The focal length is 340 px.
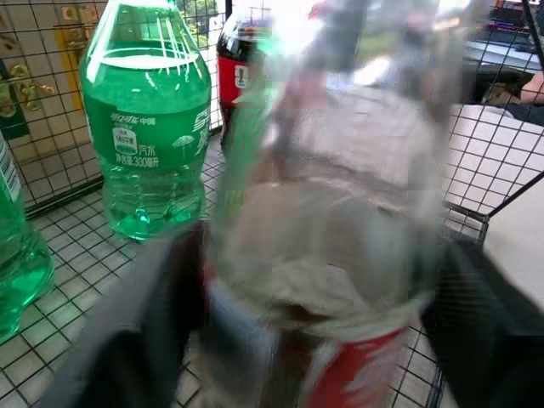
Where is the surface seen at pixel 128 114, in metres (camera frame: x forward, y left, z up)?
(0.148, 0.062, 0.041)

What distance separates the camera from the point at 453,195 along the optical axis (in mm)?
288

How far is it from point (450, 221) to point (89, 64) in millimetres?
262

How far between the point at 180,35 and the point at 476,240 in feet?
0.790

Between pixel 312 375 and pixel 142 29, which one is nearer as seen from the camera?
pixel 312 375

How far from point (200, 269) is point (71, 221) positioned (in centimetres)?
19.3

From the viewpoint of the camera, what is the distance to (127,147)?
6.20 inches

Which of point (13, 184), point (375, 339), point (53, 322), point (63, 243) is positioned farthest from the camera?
point (63, 243)

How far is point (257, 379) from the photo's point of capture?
6.9 cm

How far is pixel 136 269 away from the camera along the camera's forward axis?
0.233 feet

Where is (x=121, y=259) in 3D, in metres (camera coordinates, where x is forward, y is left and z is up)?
(0.209, 0.092, -0.033)

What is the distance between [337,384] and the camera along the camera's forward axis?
0.219 ft

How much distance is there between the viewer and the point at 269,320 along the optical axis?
2.51 inches

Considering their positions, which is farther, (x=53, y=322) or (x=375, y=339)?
(x=53, y=322)

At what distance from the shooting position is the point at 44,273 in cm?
16.1

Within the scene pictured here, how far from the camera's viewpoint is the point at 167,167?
0.167 meters

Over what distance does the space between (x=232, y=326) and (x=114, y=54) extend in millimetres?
134
